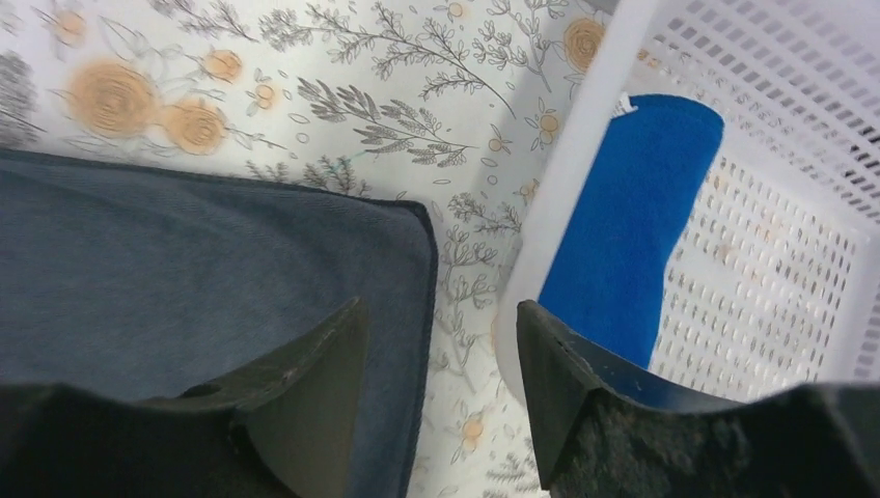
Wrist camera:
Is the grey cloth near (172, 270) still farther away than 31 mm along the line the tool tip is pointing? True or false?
True
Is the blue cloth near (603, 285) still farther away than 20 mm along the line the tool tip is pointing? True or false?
True
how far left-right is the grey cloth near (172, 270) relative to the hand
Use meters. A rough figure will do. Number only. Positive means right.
-0.14
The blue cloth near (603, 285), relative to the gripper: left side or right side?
right
